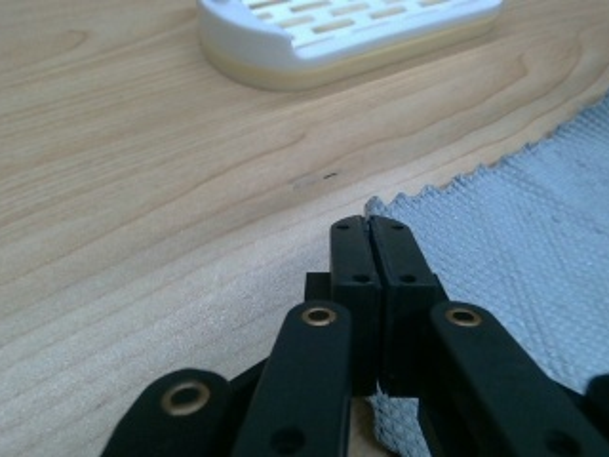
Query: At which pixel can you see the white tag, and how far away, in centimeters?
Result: I don't see the white tag anywhere in the frame.
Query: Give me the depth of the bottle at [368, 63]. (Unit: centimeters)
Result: No bottle in view, so I can't say.
Query: quick q: pixel [257, 77] farther from cam than pixel [533, 214]? Yes or no?
Result: yes
Query: What is the distance between the camera and the grey cloth at [579, 248] in centimeters?
Result: about 13.2 cm
